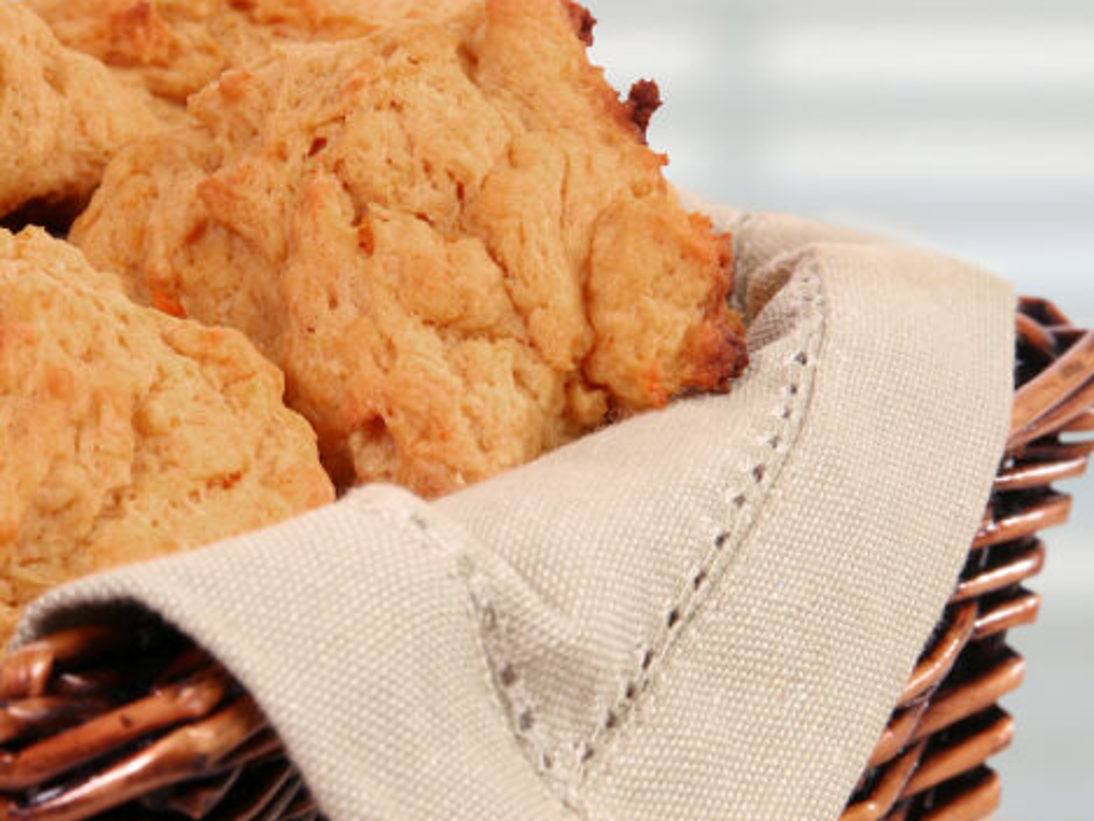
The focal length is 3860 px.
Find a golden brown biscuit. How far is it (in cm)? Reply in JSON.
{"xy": [432, 241], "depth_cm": 49.2}
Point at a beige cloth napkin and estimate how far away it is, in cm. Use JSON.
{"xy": [630, 668], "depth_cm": 44.2}
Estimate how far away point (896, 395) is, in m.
0.50
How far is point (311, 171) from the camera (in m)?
0.50
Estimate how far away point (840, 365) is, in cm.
49.8
